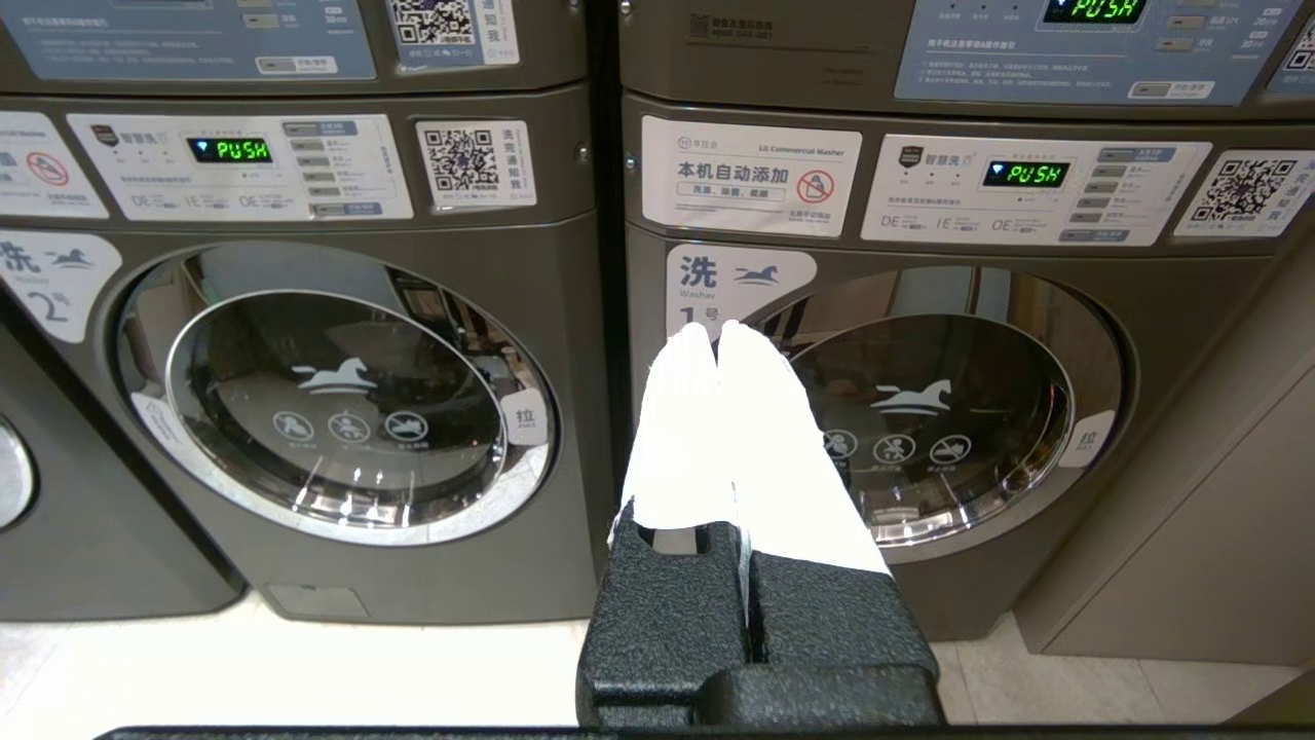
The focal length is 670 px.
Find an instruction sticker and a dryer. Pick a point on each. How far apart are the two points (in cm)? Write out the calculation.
Instruction sticker: pixel (737, 178), depth ≈ 62.0 cm
Dryer: pixel (322, 317), depth ≈ 76.9 cm
Difference across the image ≈ 47.5 cm
Depth difference = 76.9 - 62.0 = 14.9 cm
Straight-line distance = √(difference across the image² + depth difference²) = √(47.5² + 14.9²) = 49.8 cm
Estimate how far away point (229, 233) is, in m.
0.673
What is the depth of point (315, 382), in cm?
84.3
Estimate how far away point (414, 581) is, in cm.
114.9
